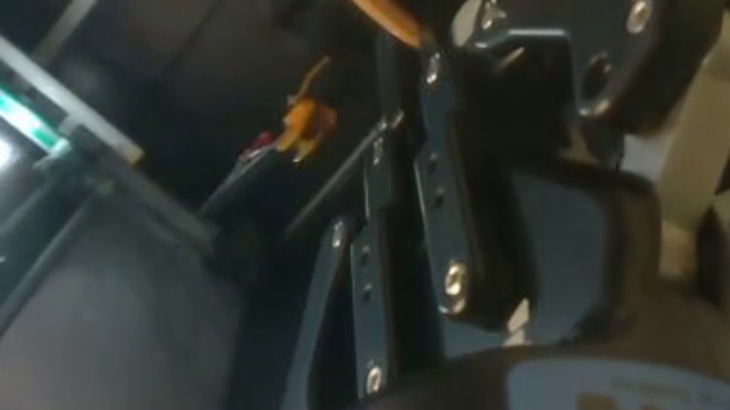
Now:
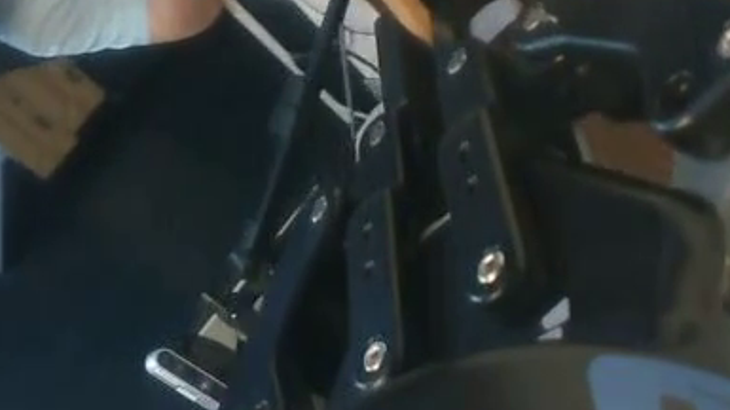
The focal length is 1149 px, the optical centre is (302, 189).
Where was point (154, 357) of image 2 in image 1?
hidden
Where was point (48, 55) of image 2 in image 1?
out of view
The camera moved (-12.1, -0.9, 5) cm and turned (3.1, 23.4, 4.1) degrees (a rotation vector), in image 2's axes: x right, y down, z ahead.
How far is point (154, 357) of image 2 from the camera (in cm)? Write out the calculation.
In image 1: hidden, so can't triangulate
Depth ~ 104.9 cm
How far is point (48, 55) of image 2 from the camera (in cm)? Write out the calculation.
In image 1: out of view, so can't triangulate
Depth ~ 189.1 cm
